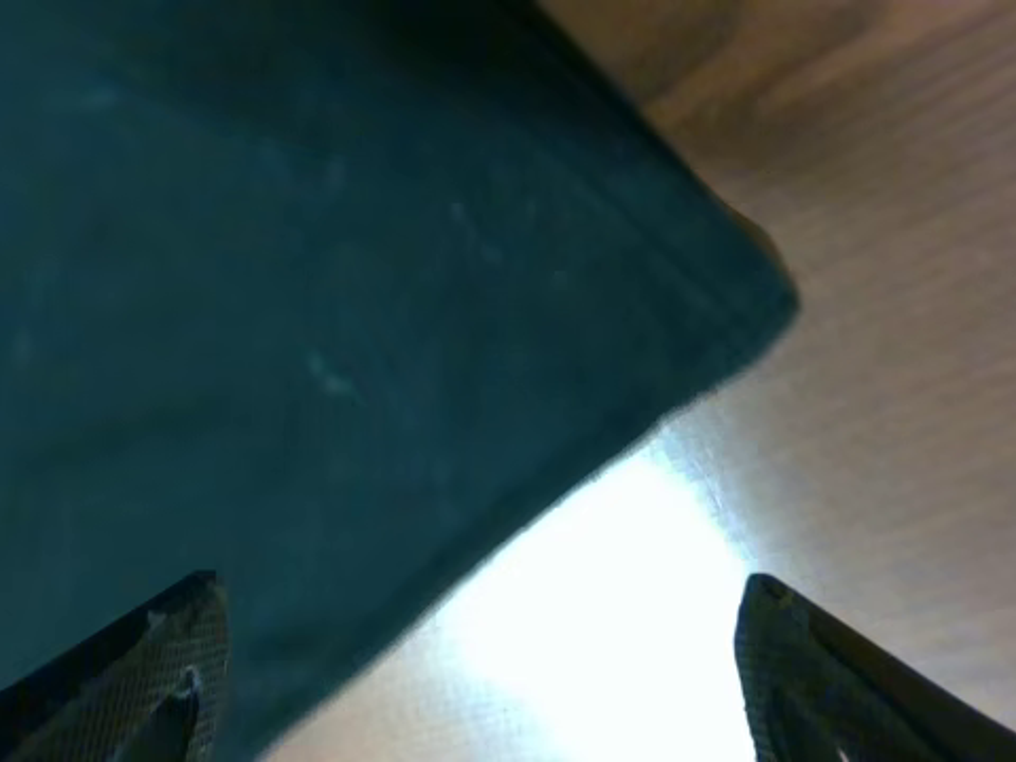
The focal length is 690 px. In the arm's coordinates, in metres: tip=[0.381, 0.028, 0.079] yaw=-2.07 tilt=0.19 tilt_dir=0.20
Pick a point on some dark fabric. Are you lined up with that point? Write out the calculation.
Dark fabric: at (278, 274)
Where the gripper would land: (523, 417)
Offset right in the picture ≈ -0.064 m
Offset up in the picture ≈ 0.036 m
Picture right, in the arm's axes = (cos(yaw), sin(yaw)) = (cos(-2.07), sin(-2.07)) = (-0.479, -0.878)
Picture up, in the arm's axes = (-sin(yaw), cos(yaw)) = (0.878, -0.479)
Move = offset right × picture right + offset up × picture up = -0.064 × (-0.479, -0.878) + 0.036 × (0.878, -0.479) = (0.062, 0.039) m
Target = tip + move = (0.381, 0.028) + (0.062, 0.039) = (0.443, 0.067) m
Length of the move = √(0.062² + 0.039²) = 0.073 m
Lined up (within 0.02 m)? 0.073 ≥ 0.02, so no
